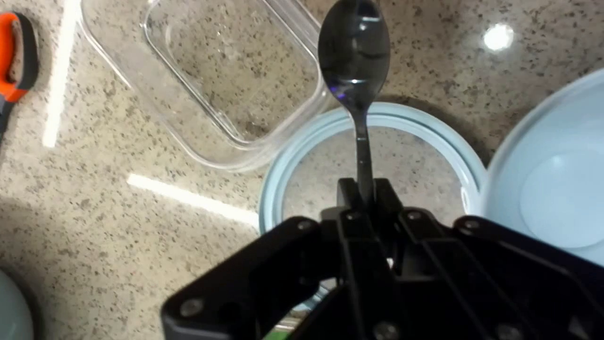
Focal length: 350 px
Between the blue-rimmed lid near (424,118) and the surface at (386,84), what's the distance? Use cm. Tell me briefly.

It comes to 4.1 centimeters.

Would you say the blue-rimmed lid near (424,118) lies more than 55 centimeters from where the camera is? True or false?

false

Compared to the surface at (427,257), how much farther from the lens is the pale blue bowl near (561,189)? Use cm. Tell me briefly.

Depth difference is 15.8 centimeters.

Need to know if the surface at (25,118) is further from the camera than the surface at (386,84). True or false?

true

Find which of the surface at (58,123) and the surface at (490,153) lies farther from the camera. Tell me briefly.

My answer is the surface at (58,123).

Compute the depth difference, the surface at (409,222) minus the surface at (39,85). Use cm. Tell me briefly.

Approximately -20.0 centimeters.

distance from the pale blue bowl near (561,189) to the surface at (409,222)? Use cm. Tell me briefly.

About 20.7 centimeters apart.

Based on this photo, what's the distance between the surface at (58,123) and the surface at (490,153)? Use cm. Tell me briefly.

I'd say 38.3 centimeters.

